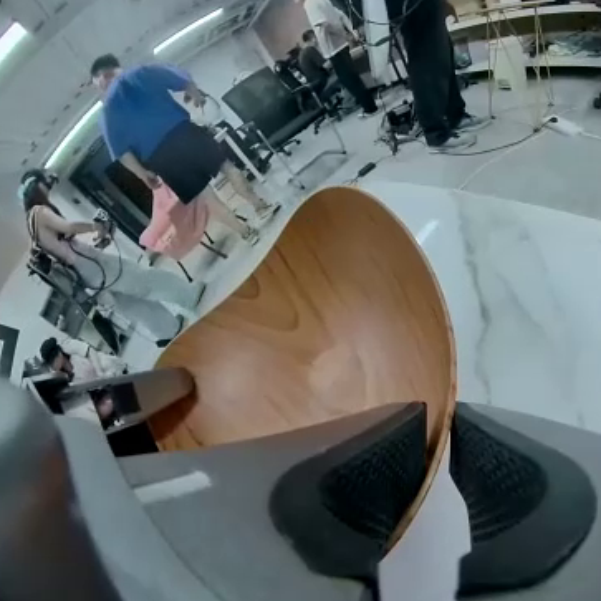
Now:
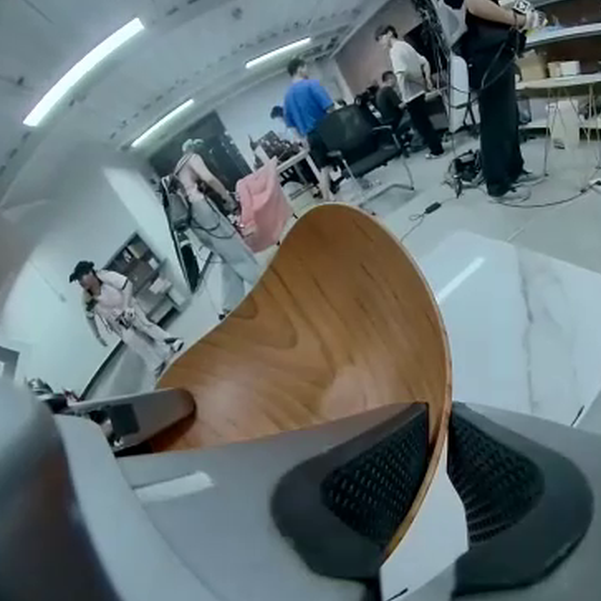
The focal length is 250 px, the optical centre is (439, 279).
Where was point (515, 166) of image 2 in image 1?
[456, 109]
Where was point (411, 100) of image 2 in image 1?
[334, 54]
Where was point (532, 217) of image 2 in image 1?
[481, 164]
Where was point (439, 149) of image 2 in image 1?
[373, 107]
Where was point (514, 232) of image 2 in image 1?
[461, 184]
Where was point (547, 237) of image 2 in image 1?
[500, 185]
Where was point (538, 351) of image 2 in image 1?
[507, 380]
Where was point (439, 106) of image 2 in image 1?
[370, 62]
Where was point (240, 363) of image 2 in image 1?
moved
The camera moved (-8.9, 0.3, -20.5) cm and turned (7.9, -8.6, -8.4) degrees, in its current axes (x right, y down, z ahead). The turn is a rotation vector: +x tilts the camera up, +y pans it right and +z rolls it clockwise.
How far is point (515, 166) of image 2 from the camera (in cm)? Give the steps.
In image 1: (456, 109)
Lens distortion: too large to triangulate
Depth: about 156.8 cm
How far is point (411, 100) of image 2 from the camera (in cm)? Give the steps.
In image 1: (334, 54)
Lens distortion: too large to triangulate
Depth: about 242.4 cm
